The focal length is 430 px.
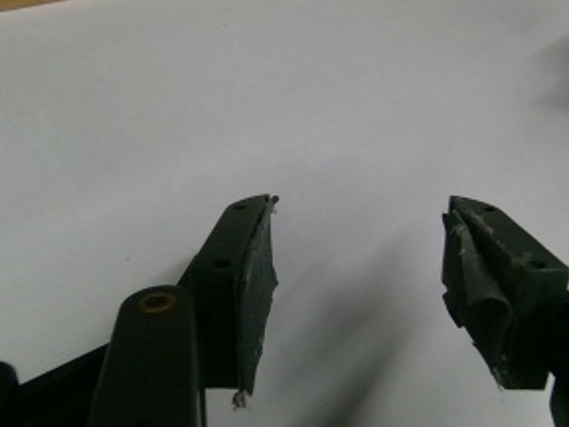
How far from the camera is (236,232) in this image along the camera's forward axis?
82 millimetres

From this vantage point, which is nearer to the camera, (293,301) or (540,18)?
(293,301)

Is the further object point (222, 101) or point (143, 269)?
point (222, 101)

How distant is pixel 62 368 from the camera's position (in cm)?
6.6

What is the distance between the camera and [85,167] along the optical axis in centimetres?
13.3

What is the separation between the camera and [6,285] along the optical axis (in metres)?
0.110

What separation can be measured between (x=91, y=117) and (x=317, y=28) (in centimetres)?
10.8

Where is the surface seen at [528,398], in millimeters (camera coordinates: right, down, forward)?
(60, 46, 100)

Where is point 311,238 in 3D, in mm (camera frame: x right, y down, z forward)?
(8, 8, 131)

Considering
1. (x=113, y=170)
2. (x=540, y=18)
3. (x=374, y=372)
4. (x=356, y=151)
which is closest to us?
(x=374, y=372)

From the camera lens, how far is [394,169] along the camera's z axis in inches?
6.02

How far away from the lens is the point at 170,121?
14.9cm

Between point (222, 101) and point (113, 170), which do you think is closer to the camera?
point (113, 170)

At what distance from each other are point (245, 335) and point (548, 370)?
52 millimetres

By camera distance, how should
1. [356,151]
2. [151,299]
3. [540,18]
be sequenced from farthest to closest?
[540,18] → [356,151] → [151,299]

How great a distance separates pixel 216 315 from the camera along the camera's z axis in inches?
2.82

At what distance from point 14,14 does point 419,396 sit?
19.1cm

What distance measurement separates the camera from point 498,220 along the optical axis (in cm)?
8.2

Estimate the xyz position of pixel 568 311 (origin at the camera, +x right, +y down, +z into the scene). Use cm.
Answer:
(4.5, 1.6, 6.4)

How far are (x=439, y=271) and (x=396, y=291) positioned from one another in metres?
0.017

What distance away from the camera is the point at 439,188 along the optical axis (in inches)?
5.95

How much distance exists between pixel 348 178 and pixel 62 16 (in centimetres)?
12.8

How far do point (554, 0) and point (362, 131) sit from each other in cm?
20.5
